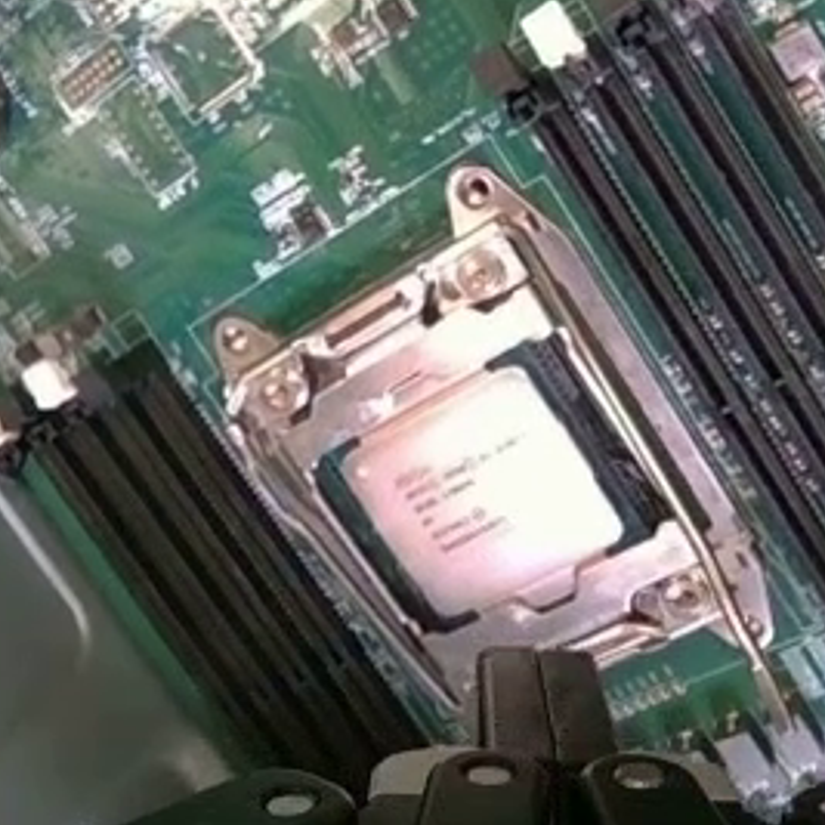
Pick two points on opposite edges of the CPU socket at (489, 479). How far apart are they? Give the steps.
Real size: about 8.4 cm
Opposite edges: (372, 291), (604, 663)
Apparent size = sqrt((604 - 372)^2 + (663 - 291)^2) = 438 px
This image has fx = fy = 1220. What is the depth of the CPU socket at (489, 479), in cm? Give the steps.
Distance from the camera = focal length * real size / apparent size = 1220 * 8.4 / 438 = 23.4 cm
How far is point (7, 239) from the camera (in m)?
0.243
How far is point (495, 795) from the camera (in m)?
0.106
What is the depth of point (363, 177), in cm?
21.9
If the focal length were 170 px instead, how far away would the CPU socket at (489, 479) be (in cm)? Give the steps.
Distance from the camera = focal length * real size / apparent size = 170 * 8.4 / 438 = 3.3 cm
